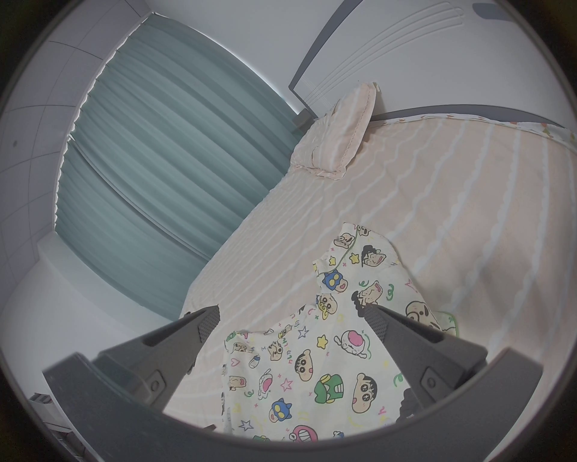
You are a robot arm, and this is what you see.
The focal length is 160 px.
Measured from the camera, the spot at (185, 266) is 163.6 cm away.
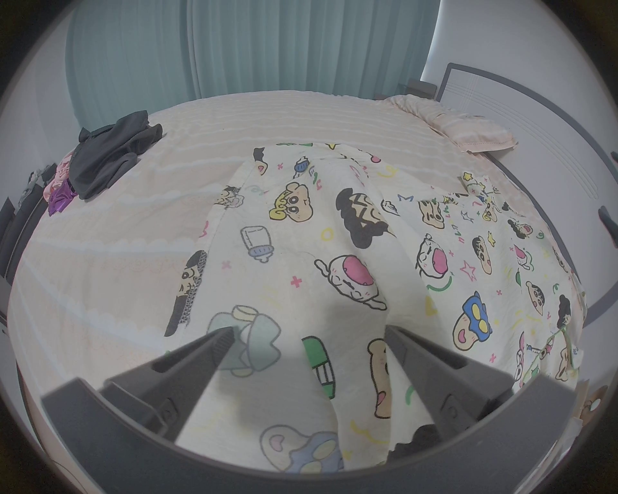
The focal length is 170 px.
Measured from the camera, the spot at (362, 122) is 37.8 cm away.
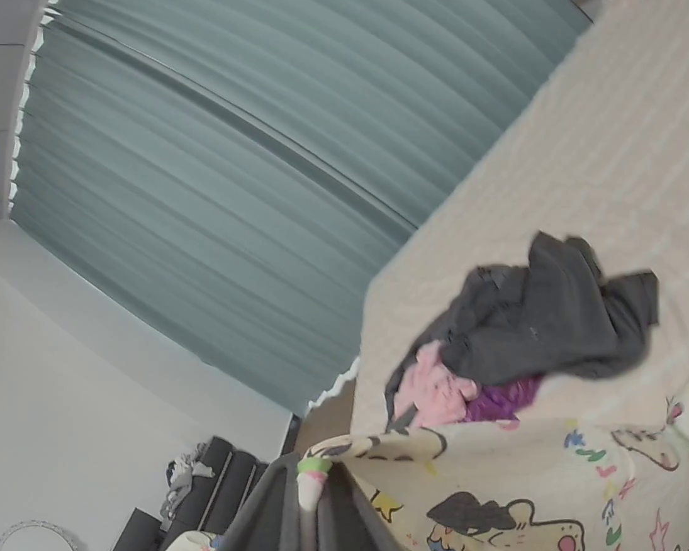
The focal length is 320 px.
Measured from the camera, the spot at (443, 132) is 138.8 cm away.
